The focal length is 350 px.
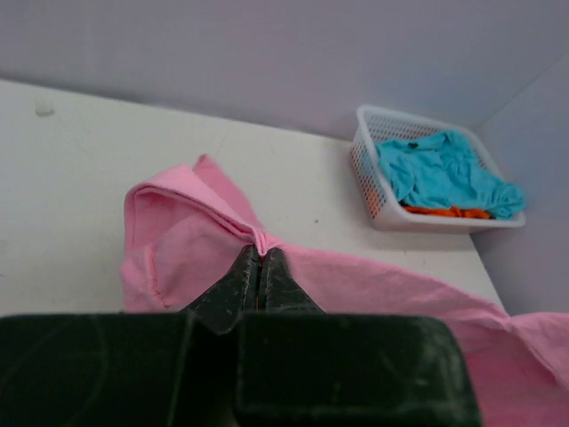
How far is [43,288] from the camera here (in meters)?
0.411

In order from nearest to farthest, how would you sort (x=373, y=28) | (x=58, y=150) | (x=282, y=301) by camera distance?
(x=282, y=301)
(x=58, y=150)
(x=373, y=28)

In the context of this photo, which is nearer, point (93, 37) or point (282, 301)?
point (282, 301)

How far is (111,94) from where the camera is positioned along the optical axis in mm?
602

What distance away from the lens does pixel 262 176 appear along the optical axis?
0.633 metres

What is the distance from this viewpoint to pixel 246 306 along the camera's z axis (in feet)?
0.282

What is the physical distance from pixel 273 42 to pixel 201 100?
0.170 meters

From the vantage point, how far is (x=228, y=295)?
0.301ft

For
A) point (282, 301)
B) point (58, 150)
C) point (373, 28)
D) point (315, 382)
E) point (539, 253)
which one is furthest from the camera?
point (539, 253)

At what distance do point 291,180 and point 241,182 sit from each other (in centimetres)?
10.0

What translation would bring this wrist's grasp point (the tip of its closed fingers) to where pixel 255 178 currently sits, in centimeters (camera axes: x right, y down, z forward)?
(-3.4, -8.5, 47.4)

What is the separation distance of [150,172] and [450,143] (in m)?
0.633

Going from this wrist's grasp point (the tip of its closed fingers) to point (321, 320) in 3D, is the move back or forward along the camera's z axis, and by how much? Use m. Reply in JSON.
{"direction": "back", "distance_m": 0.115}

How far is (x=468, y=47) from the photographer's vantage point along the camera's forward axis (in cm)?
62.6

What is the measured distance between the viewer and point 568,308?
630 millimetres

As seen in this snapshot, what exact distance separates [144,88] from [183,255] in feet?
1.713

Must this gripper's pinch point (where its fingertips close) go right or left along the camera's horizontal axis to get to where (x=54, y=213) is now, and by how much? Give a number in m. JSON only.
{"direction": "left", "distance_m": 0.292}

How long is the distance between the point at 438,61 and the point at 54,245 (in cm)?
69.9

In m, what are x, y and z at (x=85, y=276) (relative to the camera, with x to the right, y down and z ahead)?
(-0.242, 0.075, 0.436)

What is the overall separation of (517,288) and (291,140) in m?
0.555

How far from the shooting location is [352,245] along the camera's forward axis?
0.628 meters

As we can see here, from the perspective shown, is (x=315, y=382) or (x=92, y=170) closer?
(x=315, y=382)

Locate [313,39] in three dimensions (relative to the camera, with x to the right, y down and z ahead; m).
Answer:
(0.058, -0.291, 0.570)

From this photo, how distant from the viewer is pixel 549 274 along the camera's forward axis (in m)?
0.659

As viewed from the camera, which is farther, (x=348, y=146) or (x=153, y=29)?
(x=348, y=146)

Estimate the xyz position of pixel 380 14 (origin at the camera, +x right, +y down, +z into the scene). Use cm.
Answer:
(16.2, -32.0, 54.8)

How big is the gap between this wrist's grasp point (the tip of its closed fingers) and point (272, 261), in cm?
2.7
